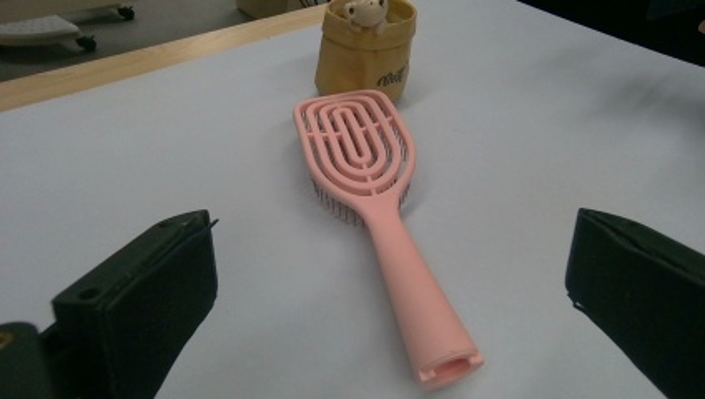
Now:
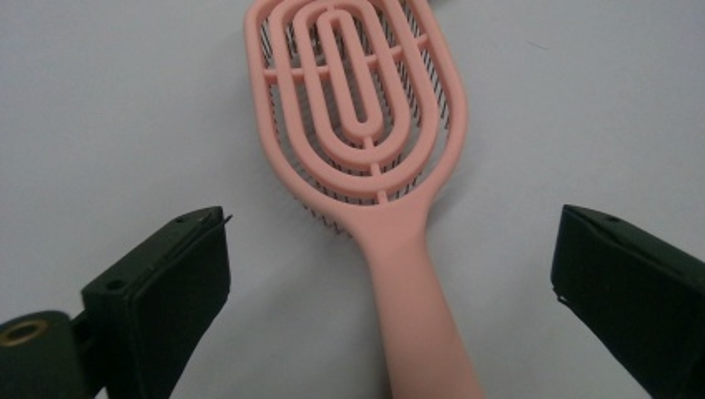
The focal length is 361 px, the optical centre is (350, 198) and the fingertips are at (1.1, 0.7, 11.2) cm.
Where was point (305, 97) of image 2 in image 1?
[328, 147]
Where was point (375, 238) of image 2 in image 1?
[372, 212]
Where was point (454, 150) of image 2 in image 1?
[410, 167]
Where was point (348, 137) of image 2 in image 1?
[353, 164]
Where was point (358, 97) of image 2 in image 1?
[358, 146]
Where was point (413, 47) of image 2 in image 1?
[385, 122]
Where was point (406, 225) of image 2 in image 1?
[389, 205]
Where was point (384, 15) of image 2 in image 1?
[369, 109]
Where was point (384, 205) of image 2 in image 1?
[375, 196]
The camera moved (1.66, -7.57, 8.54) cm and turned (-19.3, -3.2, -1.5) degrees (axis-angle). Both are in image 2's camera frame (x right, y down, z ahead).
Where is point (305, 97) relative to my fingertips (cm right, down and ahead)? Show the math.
Same point in image 1: (328, 147)
Lens distortion: small
With the camera's turn undone = (328, 147) rotated by (19.3, 3.2, 1.5) degrees = (350, 11)
Shift in y = 11 − 97 = -86 px
Pixels from centre = 11 − 198 = -187 px
Depth = (focal length × move down − pixels from centre × move ahead) ÷ shift = (361 × (-7.57) − (-187) × 8.54) ÷ (-86) = (-2732.77 − (-1596.98)) ÷ (-86) = -1135.79 ÷ (-86) = 13.2 cm
Right of the camera = (x − centre x) × depth ÷ focal length = (305 − 350) × 13.2 ÷ 361 = -1.6 cm
Down from the camera = (y − centre y) × depth ÷ focal length = (97 − 198) × 13.2 ÷ 361 = -3.7 cm
Offset = (right, down, depth) − fingertips = (-1.6, -3.7, 13.2) − (1.1, 0.7, 11.2) = (-2.7, -4.4, 2.0) cm
Between the fingers? no
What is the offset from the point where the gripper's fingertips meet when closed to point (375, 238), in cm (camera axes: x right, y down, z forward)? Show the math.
Same point in image 1: (372, 212)
Lens distortion: small
With the camera's turn undone = (372, 212) rotated by (19.3, 3.2, 1.5) degrees = (395, 88)
Shift in y = 88 − 238 = -150 px
Pixels from centre = 88 − 198 = -110 px
Depth = (focal length × move down − pixels from centre × move ahead) ÷ shift = (361 × (-7.57) − (-110) × 8.54) ÷ (-150) = (-2732.77 − (-939.4)) ÷ (-150) = -1793.37 ÷ (-150) = 12.0 cm
Right of the camera = (x − centre x) × depth ÷ focal length = (375 − 350) × 12.0 ÷ 361 = 0.8 cm
Down from the camera = (y − centre y) × depth ÷ focal length = (238 − 198) × 12.0 ÷ 361 = 1.3 cm
Offset = (right, down, depth) − fingertips = (0.8, 1.3, 12.0) − (1.1, 0.7, 11.2) = (-0.3, 0.6, 0.8) cm
Between the fingers? yes
